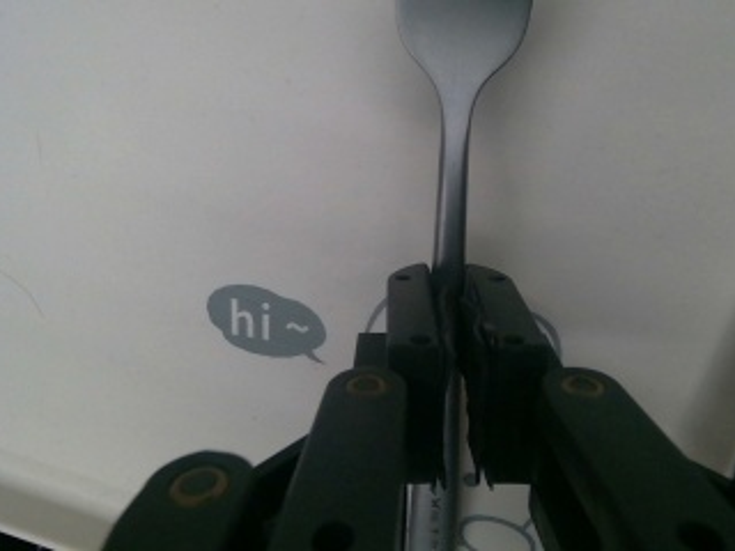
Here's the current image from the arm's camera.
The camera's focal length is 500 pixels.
The depth of the surface at column 143, row 393 exceeds that of the slim grey metal spoon @ column 458, row 70 by 2.9 inches.
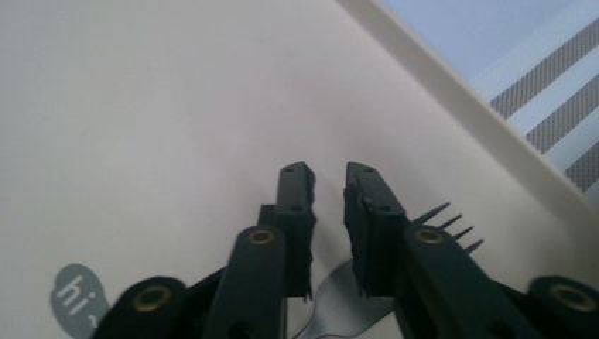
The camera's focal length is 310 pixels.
The depth of the surface at column 102, row 123 exceeds that of the surface at column 319, row 302 by 1.1 inches.
